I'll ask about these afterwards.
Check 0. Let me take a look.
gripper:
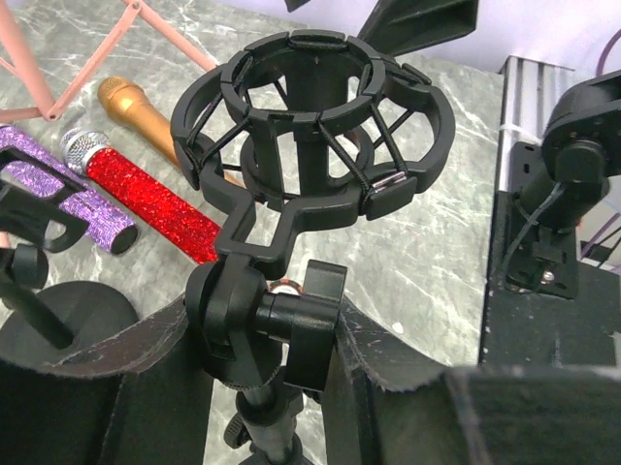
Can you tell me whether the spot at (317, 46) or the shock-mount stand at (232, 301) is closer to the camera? The shock-mount stand at (232, 301).
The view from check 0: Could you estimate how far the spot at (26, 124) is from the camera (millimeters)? 468mm.
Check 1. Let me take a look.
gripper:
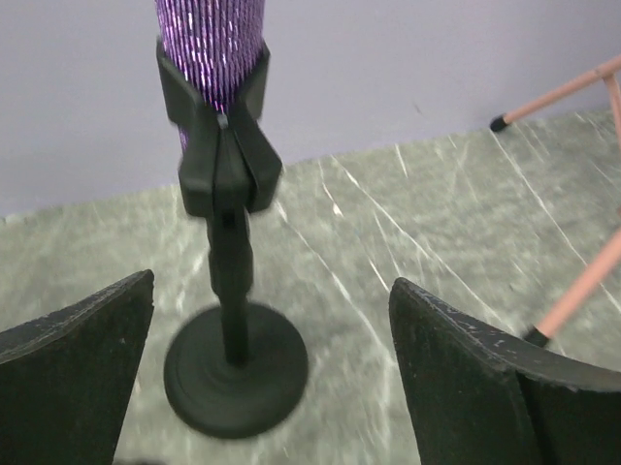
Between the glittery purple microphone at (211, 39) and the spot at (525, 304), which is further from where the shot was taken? The spot at (525, 304).
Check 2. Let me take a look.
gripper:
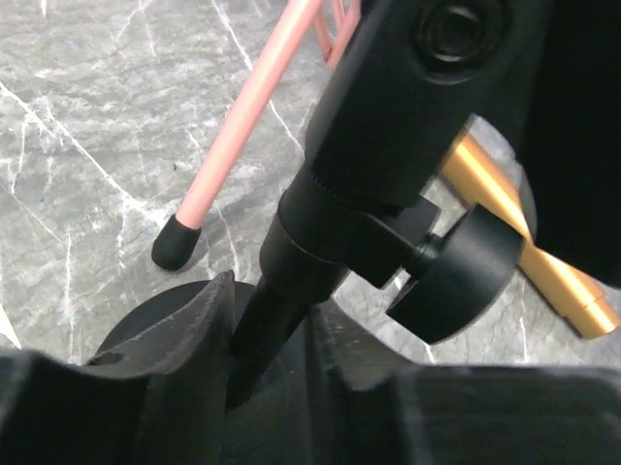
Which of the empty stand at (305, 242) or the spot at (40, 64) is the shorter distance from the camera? The empty stand at (305, 242).
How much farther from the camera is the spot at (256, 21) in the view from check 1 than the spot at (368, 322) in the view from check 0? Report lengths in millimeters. 60mm.
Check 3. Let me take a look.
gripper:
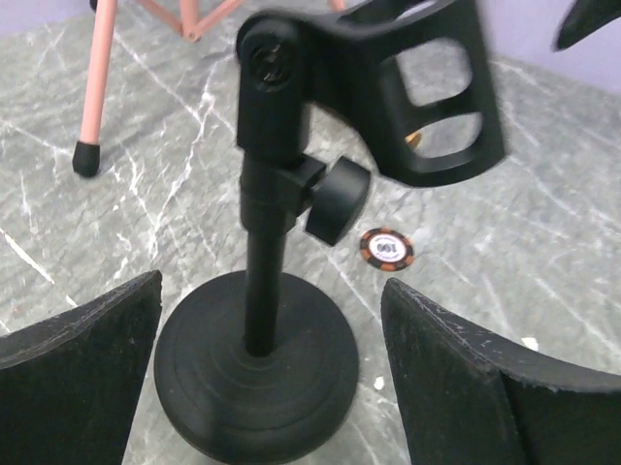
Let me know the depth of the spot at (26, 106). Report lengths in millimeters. 388mm.
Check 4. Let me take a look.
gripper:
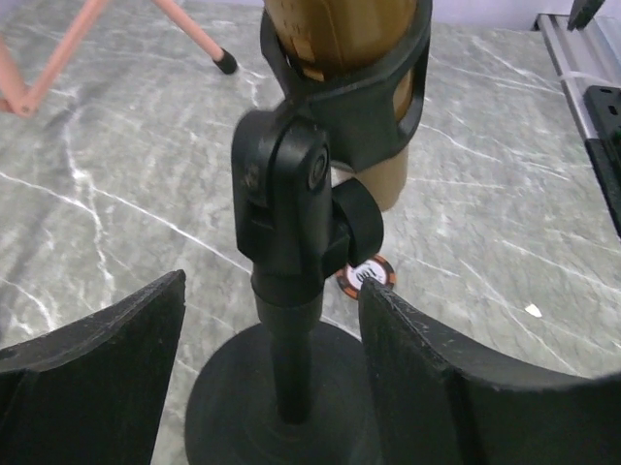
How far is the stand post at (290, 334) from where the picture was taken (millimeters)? 139mm.
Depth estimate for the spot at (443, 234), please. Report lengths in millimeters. 319mm.
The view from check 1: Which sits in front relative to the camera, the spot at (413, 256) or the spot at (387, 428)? The spot at (387, 428).
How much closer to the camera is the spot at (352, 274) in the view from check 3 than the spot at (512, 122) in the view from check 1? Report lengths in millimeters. 267mm.
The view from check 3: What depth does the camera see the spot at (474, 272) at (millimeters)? 308mm.
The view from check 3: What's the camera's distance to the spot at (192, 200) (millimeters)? 326mm.
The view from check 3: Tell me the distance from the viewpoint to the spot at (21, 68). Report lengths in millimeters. 434mm.
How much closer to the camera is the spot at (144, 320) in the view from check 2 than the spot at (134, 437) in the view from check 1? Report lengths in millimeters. 98mm.
